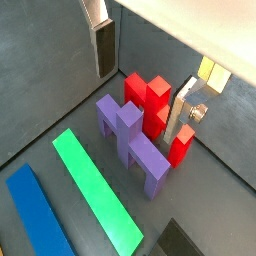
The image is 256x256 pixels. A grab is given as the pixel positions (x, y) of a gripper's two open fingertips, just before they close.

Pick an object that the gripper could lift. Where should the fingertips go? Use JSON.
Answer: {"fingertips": [[109, 144], [141, 110]]}

